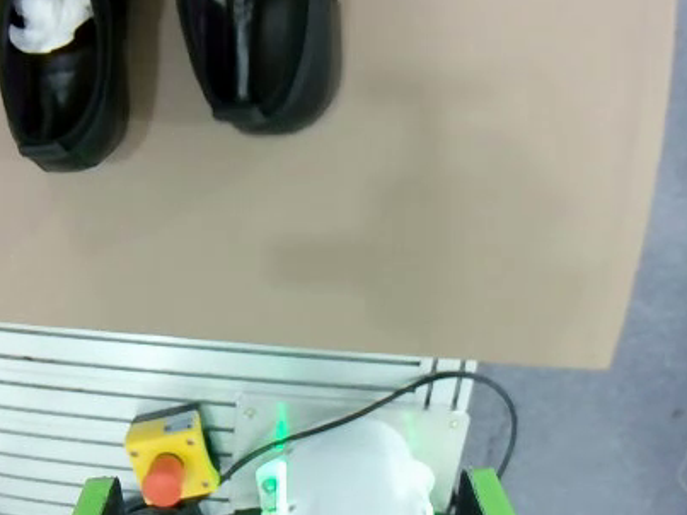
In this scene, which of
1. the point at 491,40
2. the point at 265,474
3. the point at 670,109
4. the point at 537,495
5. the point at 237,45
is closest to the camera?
the point at 237,45

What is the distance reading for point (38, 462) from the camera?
1.938 feet

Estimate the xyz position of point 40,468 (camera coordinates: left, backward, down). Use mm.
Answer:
(330, -592, 228)

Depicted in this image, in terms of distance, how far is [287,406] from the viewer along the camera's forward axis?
1.978 ft

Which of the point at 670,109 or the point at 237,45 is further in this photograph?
the point at 670,109

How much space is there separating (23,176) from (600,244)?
0.431 metres

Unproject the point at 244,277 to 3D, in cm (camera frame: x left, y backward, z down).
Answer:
(6.9, -43.1, 1.3)

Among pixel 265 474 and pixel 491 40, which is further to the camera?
pixel 265 474

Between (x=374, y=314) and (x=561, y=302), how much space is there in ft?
0.492

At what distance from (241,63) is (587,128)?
26.1 cm

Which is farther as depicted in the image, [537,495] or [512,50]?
[537,495]

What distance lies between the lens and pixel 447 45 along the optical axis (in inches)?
15.94

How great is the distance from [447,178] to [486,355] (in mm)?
142

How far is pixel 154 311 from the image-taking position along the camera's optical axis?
429mm

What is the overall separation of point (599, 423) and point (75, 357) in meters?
1.411

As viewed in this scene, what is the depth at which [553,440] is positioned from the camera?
1.536m

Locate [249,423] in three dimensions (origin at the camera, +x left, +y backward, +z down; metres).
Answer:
(0.093, -0.599, 0.166)

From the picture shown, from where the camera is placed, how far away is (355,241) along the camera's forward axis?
0.433 meters

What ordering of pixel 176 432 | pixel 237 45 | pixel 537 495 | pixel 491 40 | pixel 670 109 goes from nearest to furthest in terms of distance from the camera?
pixel 237 45 → pixel 491 40 → pixel 176 432 → pixel 670 109 → pixel 537 495

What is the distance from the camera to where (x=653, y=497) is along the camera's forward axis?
164.5 cm

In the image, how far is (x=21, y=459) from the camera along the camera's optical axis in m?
0.587

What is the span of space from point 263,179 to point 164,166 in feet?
0.222

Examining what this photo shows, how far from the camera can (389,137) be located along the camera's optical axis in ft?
1.367
